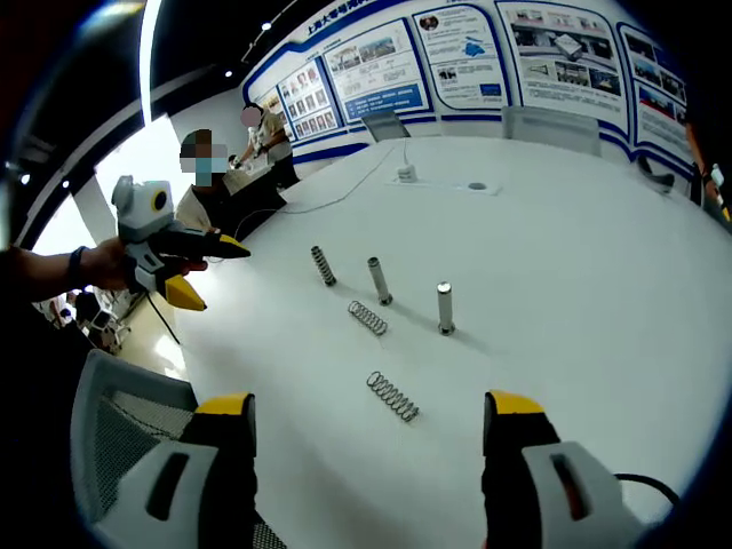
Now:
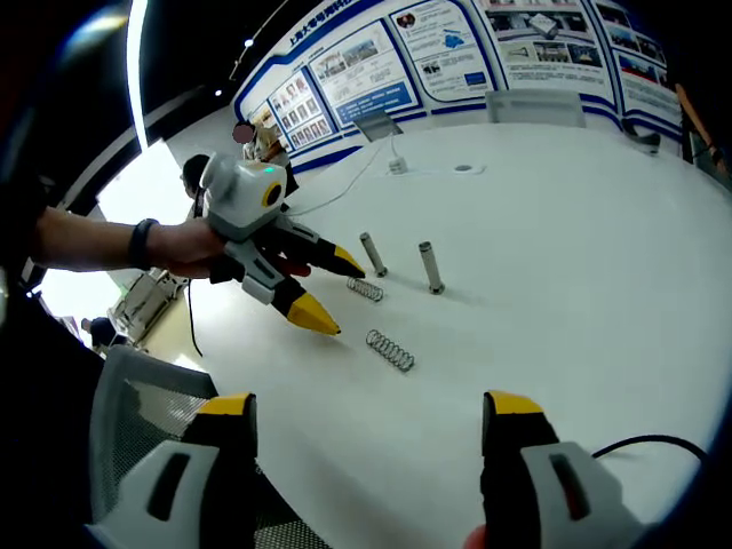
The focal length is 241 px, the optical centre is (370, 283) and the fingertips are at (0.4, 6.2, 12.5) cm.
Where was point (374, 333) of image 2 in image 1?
[377, 375]
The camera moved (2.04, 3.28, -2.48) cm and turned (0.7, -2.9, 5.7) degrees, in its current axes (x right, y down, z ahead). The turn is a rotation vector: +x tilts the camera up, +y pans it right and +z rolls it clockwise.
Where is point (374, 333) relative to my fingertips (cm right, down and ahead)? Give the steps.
Same point in image 1: (377, 375)
Lens distortion: too large to triangulate
Depth by eye ~ 22.1 cm
Right of the camera = (x - centre x) * depth / focal length = (374 - 370) * 22.1 / 241 = 0.4 cm
Down from the camera = (y - centre y) * depth / focal length = (333 - 283) * 22.1 / 241 = 4.6 cm
Offset = (right, down, depth) - fingertips = (0.4, 4.6, 22.1) - (0.4, 6.2, 12.5) = (0.0, -1.6, 9.6) cm
Would the fingertips close on that exact spot? no
